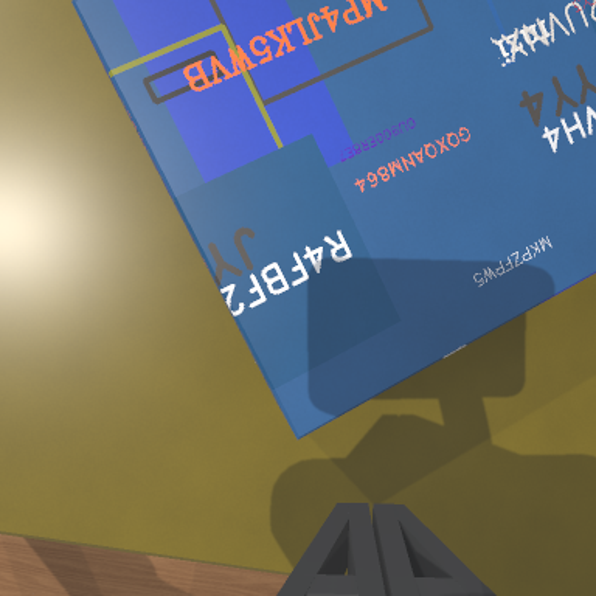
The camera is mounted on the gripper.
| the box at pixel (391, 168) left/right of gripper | right |
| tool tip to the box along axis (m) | 0.069 |
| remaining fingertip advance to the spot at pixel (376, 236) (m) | 0.065 |
